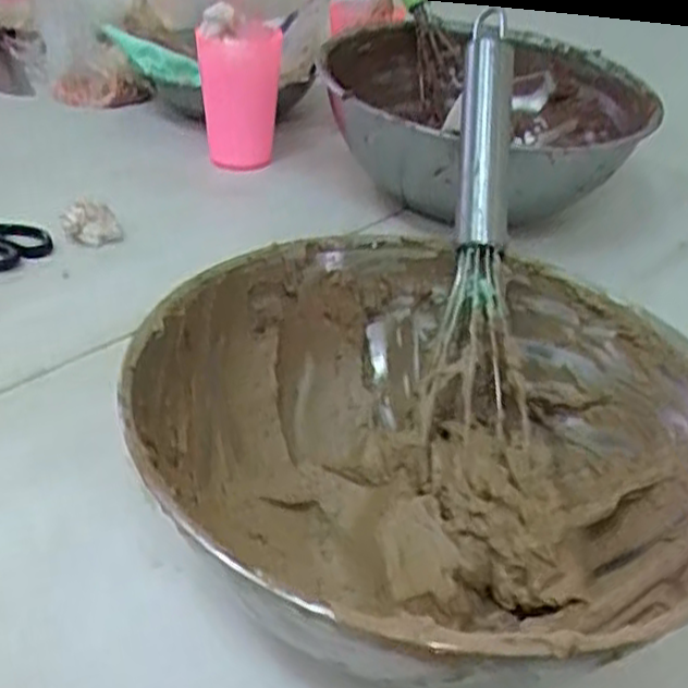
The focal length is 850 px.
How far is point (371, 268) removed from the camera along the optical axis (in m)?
0.430

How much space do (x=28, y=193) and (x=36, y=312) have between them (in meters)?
0.332

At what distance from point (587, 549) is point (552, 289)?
0.127 meters

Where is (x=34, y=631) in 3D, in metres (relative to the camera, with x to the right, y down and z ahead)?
(-0.119, 0.111, 0.331)

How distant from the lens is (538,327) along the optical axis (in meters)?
0.422

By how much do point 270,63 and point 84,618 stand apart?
48.8 cm

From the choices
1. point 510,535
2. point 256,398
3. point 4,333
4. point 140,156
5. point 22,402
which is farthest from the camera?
point 140,156

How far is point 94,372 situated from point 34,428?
0.048 metres

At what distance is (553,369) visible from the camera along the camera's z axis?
0.424 meters

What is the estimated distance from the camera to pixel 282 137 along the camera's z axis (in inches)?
29.11

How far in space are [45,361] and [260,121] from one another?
326 millimetres

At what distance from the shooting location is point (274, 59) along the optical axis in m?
0.689

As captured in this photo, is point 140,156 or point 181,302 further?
point 140,156

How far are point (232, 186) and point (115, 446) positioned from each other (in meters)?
0.313

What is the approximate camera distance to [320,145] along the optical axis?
72.4cm

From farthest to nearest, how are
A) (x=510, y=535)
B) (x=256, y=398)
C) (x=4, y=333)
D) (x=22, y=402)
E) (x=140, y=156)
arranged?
(x=140, y=156), (x=4, y=333), (x=22, y=402), (x=256, y=398), (x=510, y=535)

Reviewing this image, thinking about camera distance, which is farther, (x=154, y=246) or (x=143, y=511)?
(x=154, y=246)

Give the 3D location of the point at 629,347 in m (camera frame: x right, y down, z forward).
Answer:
(0.134, 0.002, 0.398)

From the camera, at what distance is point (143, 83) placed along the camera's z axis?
0.794 meters

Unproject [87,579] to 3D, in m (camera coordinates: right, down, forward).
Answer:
(-0.105, 0.097, 0.353)

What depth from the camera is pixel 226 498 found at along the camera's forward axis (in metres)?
0.366

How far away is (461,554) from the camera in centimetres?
34.6
